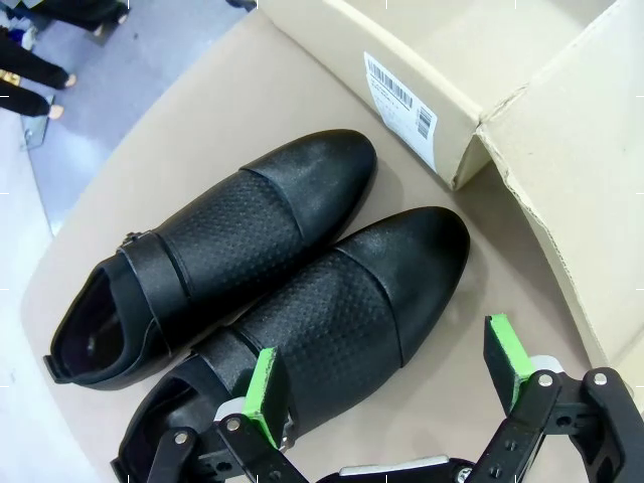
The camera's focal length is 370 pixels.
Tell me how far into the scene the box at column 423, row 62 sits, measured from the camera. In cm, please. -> 12.8 centimeters.
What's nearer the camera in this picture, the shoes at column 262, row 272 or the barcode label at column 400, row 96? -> The barcode label.
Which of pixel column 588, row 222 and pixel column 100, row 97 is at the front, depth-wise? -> Pixel column 588, row 222.
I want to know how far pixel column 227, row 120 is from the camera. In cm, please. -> 28.7 centimeters.
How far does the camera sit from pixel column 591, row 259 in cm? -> 12.4 centimeters.
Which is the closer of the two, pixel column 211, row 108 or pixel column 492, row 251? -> Pixel column 492, row 251.
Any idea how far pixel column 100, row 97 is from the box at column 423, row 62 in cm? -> 203.8 centimeters.
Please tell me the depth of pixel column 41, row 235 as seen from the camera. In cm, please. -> 163.3 centimeters.
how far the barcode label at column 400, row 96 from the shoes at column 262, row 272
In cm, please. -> 12.4 centimeters.
